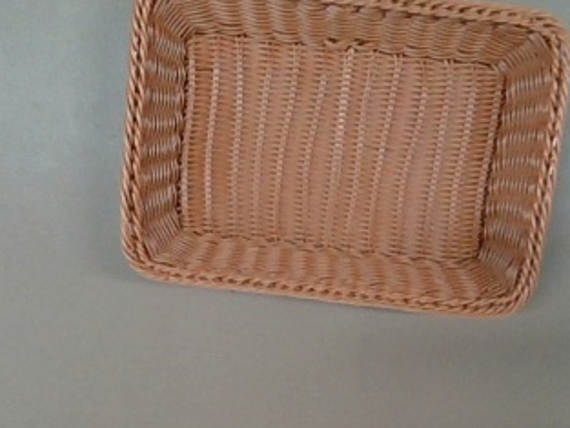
Would the spot at <84, 425> be more than 20 inches from the camera in this shot?

Yes

What is the Euclidean distance between the spot at <529, 407> and the spot at <254, 59> in inches?

16.1 inches

What is the depth value of the spot at <28, 328> in inches?

25.7 inches

What depth would a depth sensor at the camera report for the spot at <244, 50> in inches?

24.7 inches

In three-dimensional space, how far apart are the spot at <244, 50> and the spot at <186, 388> in inches?

12.3 inches

How far is the spot at <529, 407> from where the picture was taken in inches?

25.6 inches

